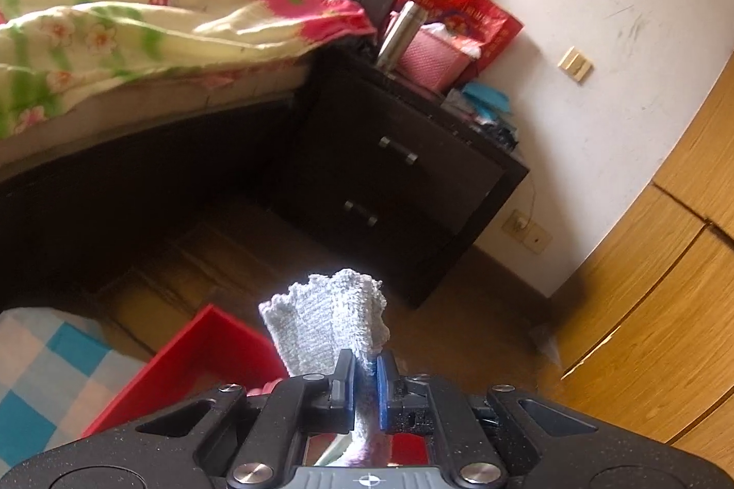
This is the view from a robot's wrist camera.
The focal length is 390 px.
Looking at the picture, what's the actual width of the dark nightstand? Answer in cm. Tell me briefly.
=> About 48.9 centimetres across.
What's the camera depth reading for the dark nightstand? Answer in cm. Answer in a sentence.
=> The camera is 86.1 centimetres from the dark nightstand.
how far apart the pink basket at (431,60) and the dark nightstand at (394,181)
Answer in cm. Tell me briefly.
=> 34.1 centimetres or so.
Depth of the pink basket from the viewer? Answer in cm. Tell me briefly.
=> About 85.9 centimetres from the camera.
